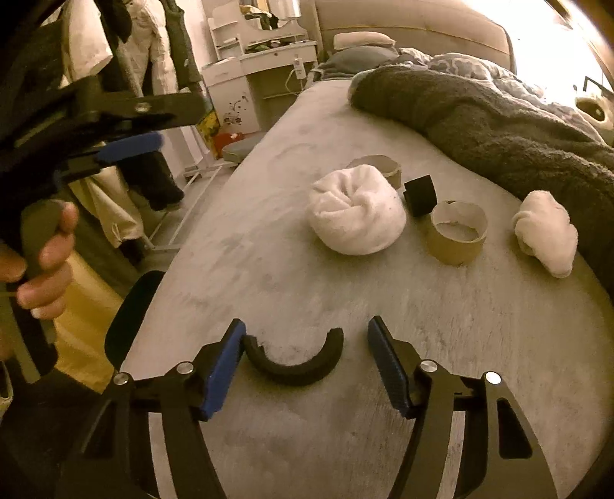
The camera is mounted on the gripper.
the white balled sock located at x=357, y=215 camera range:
13 centimetres
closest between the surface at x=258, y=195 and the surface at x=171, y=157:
the surface at x=258, y=195
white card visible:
no
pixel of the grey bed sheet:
x=345, y=306
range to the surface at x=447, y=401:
5 centimetres
